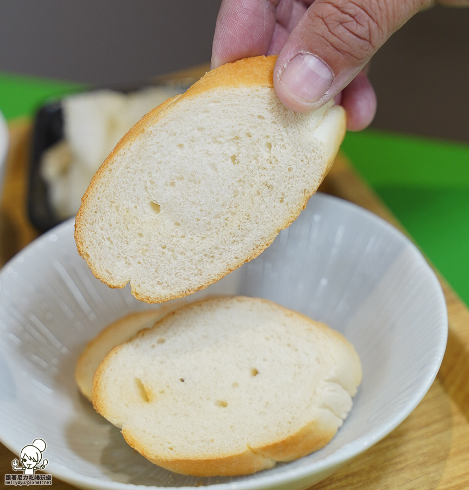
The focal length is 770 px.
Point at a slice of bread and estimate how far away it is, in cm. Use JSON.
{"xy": [203, 183], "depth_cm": 23.5}
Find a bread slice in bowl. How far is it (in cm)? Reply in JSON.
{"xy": [229, 386], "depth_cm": 23.9}
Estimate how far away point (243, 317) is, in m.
0.258
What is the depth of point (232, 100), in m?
0.230
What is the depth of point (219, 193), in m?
0.236
